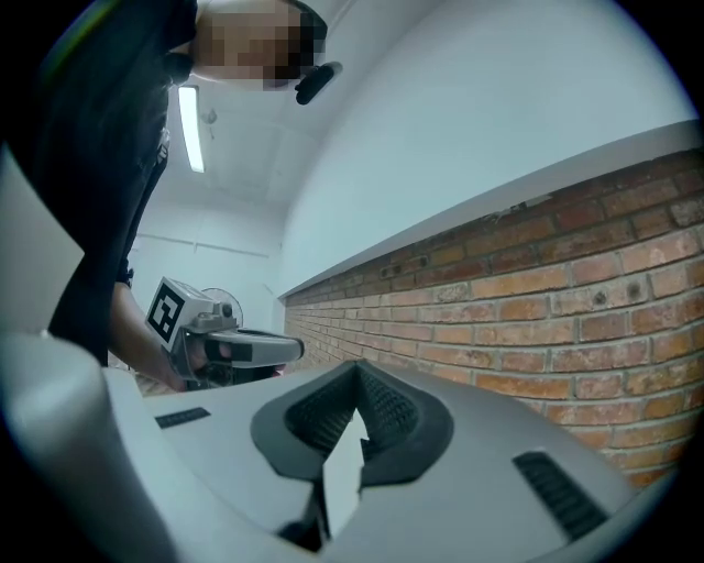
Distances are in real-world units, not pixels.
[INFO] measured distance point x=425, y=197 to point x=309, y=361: 145.5 centimetres
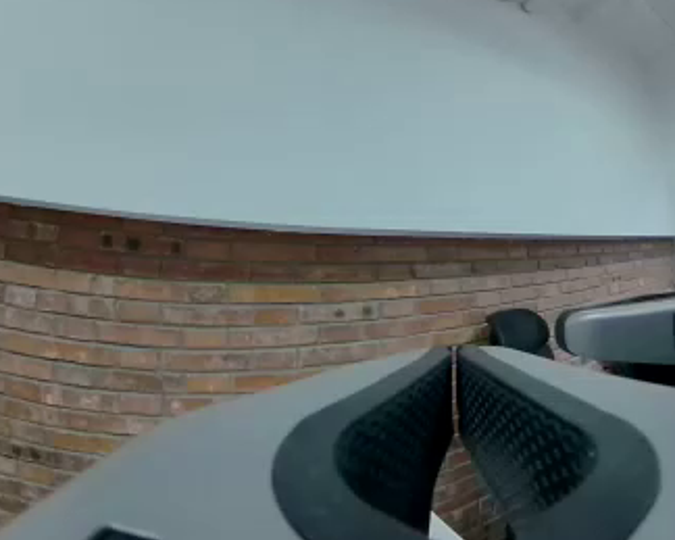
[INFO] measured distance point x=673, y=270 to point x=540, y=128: 179.2 centimetres
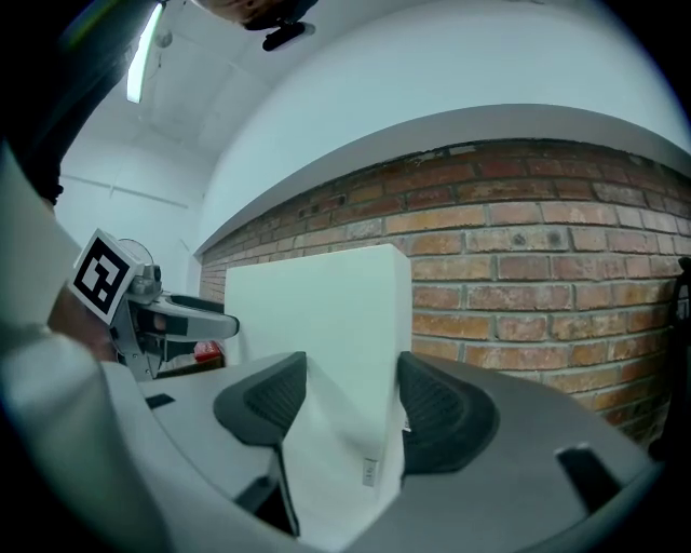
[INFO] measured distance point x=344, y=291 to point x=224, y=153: 281.9 centimetres
